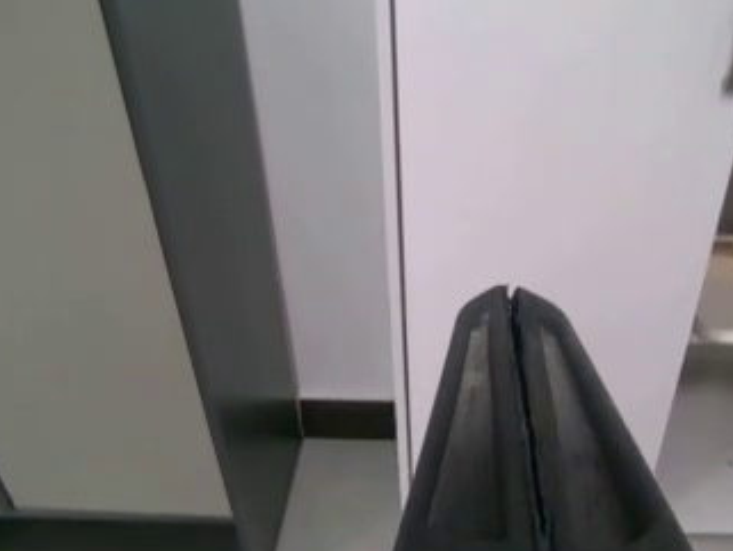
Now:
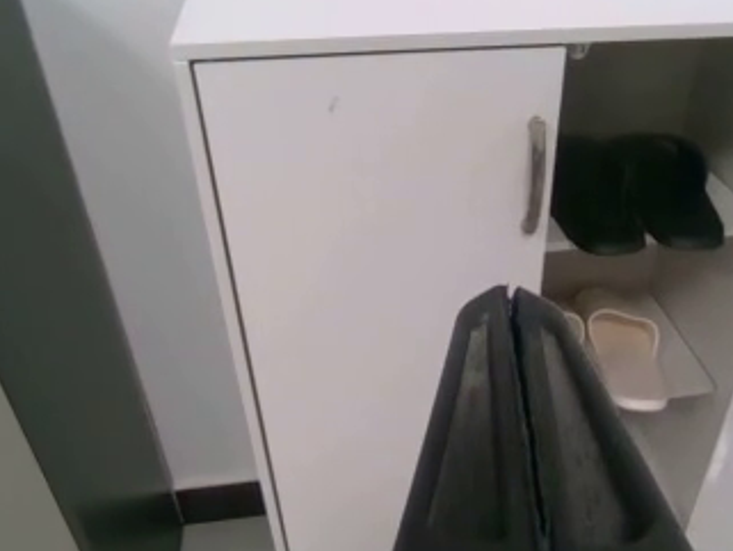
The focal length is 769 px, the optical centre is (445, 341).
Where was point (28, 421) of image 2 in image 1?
[178, 260]
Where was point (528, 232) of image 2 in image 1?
[729, 92]
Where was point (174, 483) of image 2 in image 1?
[300, 392]
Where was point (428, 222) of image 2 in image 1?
[618, 69]
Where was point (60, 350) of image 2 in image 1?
[215, 207]
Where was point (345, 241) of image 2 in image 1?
[525, 83]
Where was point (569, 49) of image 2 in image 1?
out of view
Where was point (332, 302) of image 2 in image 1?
[500, 157]
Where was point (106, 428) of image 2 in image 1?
[247, 305]
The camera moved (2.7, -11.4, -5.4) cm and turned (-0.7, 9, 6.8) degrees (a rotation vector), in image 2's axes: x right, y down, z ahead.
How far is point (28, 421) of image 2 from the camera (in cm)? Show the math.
Match in image 1: (178, 260)
Lens distortion: small
Corrected for the turn = (178, 260) rotated by (0.7, -9, -6.8) degrees = (24, 286)
Disparity in y = 286 - 421 = -135 px
Pixels from centre = 286 - 341 = -55 px
Depth = (focal length × move down - pixels from centre × move ahead) / disparity = (769 × (-11.4) - (-55) × (-5.4)) / (-135) = (-8766.6 - 297) / (-135) = -9063.6 / (-135) = 67.1 cm
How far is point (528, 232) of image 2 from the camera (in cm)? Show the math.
Match in image 1: (729, 92)
Lens distortion: small
Corrected for the turn = (729, 92) rotated by (0.7, -9, -6.8) degrees = (569, 68)
Disparity in y = 68 - 232 = -164 px
Pixels from centre = 68 - 341 = -273 px
Depth = (focal length × move down - pixels from centre × move ahead) / disparity = (769 × (-11.4) - (-273) × (-5.4)) / (-164) = (-8766.6 - 1474.2) / (-164) = -10240.8 / (-164) = 62.4 cm
